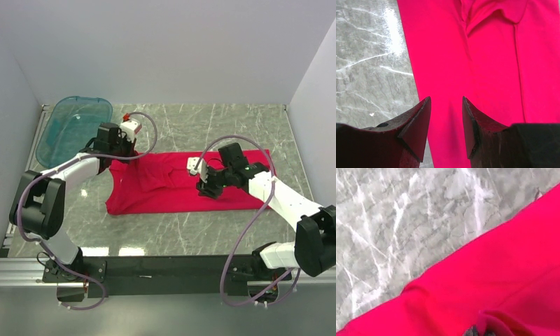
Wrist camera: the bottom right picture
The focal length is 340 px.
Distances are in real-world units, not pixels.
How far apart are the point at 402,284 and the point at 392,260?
0.02m

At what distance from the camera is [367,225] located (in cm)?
24.5

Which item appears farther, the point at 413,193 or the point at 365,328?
the point at 413,193

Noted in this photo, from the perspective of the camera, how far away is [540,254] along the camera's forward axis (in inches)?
8.46

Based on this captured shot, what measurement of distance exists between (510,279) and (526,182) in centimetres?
7.2

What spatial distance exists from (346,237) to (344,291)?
3.6 cm

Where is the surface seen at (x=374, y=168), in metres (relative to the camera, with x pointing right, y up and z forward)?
(-0.049, 0.056, 0.251)

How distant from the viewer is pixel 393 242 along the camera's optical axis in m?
0.24

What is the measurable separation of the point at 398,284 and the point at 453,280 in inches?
1.68

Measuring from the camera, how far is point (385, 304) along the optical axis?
21.4cm

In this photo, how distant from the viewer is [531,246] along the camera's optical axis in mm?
216

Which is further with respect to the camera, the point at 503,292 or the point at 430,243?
the point at 430,243

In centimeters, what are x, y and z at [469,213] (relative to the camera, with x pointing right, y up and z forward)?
(1.5, 2.6, 23.9)

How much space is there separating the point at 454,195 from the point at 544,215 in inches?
2.51

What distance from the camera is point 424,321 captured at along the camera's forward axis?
21.1 cm

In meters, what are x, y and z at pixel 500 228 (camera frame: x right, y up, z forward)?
(0.034, 0.015, 0.219)

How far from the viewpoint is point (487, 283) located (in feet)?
0.70

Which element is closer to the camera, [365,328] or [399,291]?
[365,328]

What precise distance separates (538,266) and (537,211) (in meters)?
0.04

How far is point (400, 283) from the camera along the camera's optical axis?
0.773 feet

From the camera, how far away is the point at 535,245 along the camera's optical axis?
0.708ft
